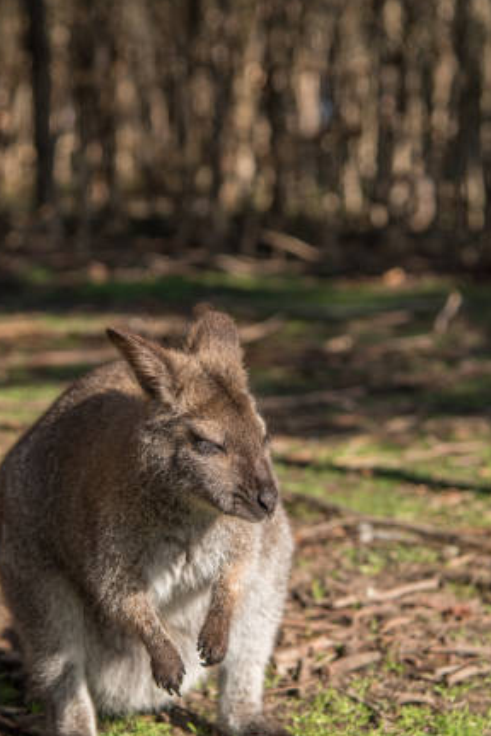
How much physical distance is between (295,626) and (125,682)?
87 cm

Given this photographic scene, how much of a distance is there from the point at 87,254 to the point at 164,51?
4.80m

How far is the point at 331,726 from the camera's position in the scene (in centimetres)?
321

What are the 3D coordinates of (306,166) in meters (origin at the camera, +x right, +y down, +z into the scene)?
(0.73, -2.43, 14.19)

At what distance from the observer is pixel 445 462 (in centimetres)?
547

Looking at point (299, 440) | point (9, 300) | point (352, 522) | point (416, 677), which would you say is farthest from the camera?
point (9, 300)

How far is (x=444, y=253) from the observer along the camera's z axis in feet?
39.1

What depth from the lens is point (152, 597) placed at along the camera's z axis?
9.47 feet

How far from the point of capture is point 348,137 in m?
13.1

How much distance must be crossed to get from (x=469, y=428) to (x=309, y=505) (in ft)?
4.88

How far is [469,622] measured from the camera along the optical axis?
3.82 meters

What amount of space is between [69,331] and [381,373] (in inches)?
102

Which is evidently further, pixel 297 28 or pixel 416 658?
pixel 297 28

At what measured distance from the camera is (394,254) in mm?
11903

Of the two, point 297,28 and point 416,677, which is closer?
point 416,677

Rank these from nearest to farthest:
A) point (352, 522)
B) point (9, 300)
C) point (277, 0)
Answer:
point (352, 522) < point (9, 300) < point (277, 0)

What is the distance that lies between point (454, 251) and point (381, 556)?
776cm

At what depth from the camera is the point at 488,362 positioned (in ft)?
24.2

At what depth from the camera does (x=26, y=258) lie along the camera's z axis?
39.3ft

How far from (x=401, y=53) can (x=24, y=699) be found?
32.4 ft

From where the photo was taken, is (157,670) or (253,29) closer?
(157,670)

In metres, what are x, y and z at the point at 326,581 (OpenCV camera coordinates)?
(0.29, 0.75, 4.14)

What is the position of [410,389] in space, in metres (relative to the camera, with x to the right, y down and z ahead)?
(0.95, 0.12, 6.81)
